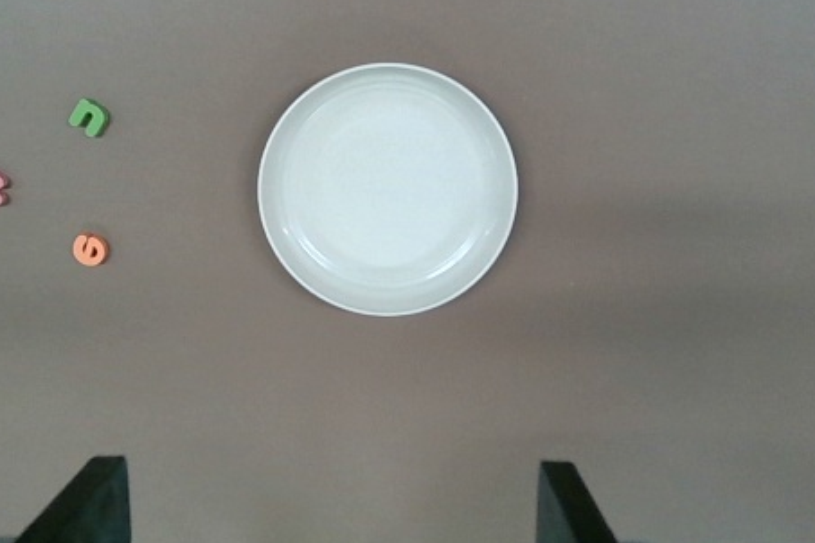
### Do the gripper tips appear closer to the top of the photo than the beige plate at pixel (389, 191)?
no

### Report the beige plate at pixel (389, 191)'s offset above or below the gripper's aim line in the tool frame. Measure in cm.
4.0 centimetres up

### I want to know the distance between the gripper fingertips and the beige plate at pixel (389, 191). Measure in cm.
40.0 centimetres

